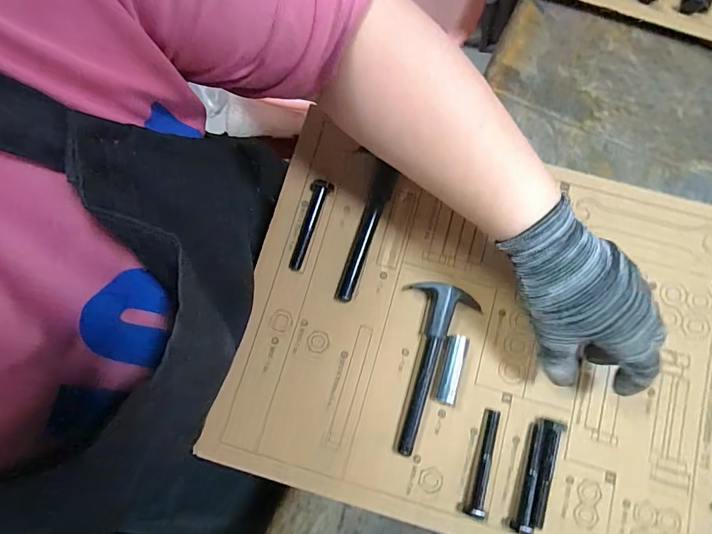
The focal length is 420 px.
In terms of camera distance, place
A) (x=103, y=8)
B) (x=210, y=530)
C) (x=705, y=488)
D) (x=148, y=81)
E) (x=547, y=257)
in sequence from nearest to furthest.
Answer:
(x=103, y=8) → (x=148, y=81) → (x=547, y=257) → (x=705, y=488) → (x=210, y=530)

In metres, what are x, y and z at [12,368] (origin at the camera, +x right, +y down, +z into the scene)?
(-0.150, 0.044, 0.183)

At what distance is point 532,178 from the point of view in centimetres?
25.5

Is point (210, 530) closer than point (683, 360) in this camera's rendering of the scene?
No

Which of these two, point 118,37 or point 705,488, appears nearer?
point 118,37

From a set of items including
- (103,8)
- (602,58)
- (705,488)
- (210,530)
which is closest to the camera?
(103,8)

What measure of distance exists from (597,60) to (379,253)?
0.266 meters

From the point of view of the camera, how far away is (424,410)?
1.054 feet

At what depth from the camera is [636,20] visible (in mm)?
381

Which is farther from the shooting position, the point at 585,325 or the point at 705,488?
the point at 705,488

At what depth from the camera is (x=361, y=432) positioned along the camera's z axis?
0.320 m

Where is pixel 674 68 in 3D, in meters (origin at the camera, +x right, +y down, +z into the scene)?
(0.283, -0.176, 0.374)

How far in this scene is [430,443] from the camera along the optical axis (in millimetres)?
317

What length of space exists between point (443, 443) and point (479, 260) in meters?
0.145

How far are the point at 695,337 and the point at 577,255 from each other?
0.549 feet

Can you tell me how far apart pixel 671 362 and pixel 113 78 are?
1.343 ft

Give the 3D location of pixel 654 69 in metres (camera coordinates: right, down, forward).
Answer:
(0.265, -0.176, 0.374)

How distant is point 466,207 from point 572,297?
0.083 meters

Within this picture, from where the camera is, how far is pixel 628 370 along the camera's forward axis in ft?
0.869

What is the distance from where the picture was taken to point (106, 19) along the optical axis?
0.522ft

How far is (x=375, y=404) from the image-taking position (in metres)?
0.323

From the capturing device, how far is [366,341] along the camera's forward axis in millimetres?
332

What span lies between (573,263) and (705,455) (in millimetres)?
204
